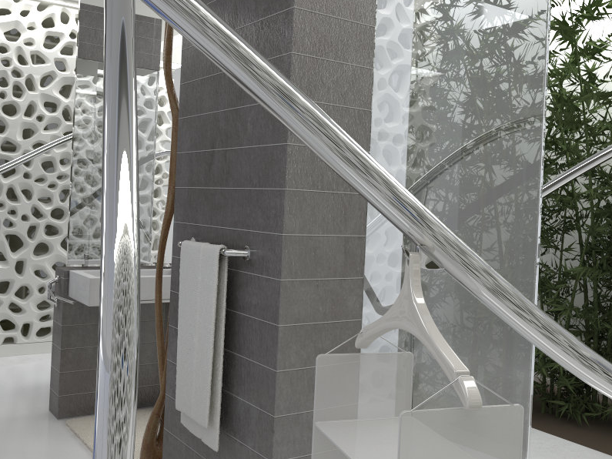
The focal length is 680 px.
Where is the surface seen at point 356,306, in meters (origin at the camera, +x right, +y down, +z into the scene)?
(0.16, 0.24, 2.17)

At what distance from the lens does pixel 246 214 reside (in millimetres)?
2180

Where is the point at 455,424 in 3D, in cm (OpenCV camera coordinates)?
(21, 28, 98)

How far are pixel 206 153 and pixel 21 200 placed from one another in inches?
163

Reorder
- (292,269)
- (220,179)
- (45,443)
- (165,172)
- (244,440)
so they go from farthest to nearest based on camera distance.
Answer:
(165,172), (45,443), (220,179), (244,440), (292,269)

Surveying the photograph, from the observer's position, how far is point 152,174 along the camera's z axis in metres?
4.29

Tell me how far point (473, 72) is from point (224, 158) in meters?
0.94

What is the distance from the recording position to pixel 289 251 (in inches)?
79.3

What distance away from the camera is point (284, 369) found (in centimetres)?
203

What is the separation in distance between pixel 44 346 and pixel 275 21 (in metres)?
4.97

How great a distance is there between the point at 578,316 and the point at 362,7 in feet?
11.5

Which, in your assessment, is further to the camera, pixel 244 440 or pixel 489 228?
pixel 489 228

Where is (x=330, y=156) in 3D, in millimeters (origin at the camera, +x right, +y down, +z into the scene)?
(39, -115, 1073)

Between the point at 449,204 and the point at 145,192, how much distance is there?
2424mm

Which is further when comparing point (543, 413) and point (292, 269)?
point (543, 413)

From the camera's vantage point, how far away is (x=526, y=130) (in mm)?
2595

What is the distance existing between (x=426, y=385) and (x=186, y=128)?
1280 millimetres

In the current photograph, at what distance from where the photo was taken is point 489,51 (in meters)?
2.45

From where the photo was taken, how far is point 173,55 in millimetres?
4324

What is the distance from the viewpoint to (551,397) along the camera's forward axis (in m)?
5.16

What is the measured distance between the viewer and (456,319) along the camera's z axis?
243cm

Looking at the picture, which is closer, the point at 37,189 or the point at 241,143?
the point at 241,143

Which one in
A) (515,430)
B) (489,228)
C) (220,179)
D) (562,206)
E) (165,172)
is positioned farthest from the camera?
(562,206)
